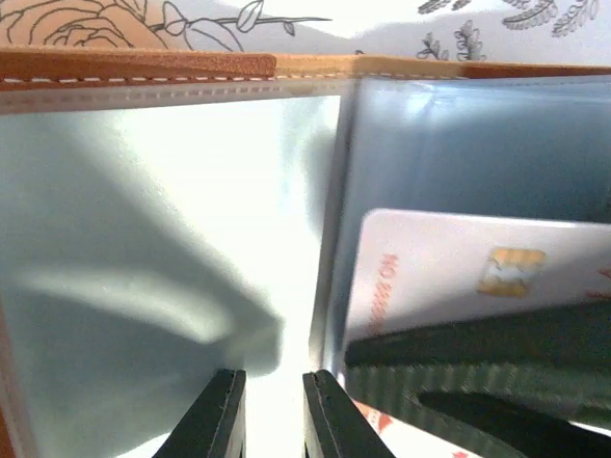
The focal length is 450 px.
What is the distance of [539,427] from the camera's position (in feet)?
0.325

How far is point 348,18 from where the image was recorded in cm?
8.6

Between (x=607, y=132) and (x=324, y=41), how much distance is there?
7.0cm

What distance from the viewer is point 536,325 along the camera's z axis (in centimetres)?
8.0

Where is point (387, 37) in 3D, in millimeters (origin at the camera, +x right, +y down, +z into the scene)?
(16, -38, 92)

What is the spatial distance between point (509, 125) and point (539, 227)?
0.035 metres

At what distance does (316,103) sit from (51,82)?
0.150 ft

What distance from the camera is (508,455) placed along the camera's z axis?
9.5 cm

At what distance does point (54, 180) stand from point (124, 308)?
27 mm

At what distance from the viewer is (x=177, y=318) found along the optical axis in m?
0.088

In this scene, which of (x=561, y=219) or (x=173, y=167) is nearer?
(x=173, y=167)

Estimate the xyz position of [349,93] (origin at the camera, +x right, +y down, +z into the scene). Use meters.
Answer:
(0.008, -0.026, 0.089)

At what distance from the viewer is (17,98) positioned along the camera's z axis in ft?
0.201

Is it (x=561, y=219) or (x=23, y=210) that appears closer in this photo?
(x=23, y=210)

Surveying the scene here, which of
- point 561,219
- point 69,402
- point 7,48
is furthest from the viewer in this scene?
point 561,219

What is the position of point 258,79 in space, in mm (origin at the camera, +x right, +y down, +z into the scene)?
(-8, -26, 79)

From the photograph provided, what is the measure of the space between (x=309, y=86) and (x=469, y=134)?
36 millimetres

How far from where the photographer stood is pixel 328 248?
0.332 feet

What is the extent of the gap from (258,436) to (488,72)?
101 millimetres

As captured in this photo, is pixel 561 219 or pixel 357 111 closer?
pixel 357 111

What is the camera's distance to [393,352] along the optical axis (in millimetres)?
91

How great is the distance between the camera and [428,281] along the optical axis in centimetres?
8.4

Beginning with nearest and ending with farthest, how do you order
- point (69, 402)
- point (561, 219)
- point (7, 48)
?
point (7, 48), point (69, 402), point (561, 219)
